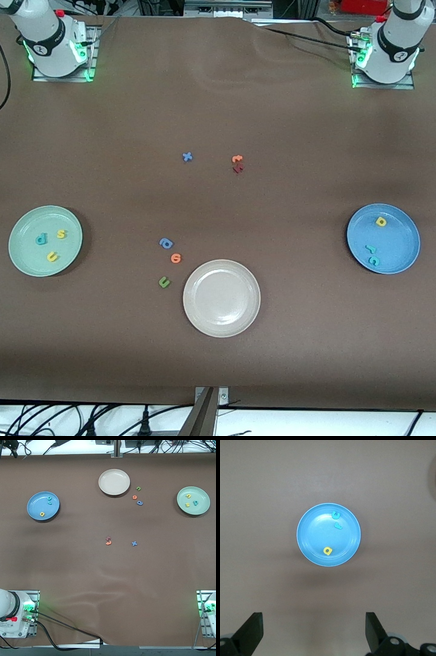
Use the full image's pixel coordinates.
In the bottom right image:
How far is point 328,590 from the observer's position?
60.0cm

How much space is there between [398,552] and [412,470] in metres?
0.25

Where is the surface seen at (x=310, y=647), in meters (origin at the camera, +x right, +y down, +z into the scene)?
(-0.065, 0.374, 0.647)

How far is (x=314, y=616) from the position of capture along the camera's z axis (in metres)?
0.62

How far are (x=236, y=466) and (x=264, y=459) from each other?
3.53 inches

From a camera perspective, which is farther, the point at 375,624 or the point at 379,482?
the point at 379,482

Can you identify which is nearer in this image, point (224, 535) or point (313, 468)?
point (313, 468)

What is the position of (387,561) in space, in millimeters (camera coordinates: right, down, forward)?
(198, 46, 581)

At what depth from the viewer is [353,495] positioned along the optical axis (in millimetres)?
538

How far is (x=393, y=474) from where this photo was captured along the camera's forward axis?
526 mm

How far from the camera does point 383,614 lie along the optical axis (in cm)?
62.0

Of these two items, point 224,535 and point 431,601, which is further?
point 431,601

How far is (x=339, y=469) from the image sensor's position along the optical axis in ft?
1.72

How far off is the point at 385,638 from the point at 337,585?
491 millimetres

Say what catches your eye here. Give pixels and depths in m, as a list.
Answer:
- blue plate (315,532): 0.557 m

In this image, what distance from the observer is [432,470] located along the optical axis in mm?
523

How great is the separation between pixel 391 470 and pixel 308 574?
1.364 feet

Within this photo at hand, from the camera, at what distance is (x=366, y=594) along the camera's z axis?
0.60 metres
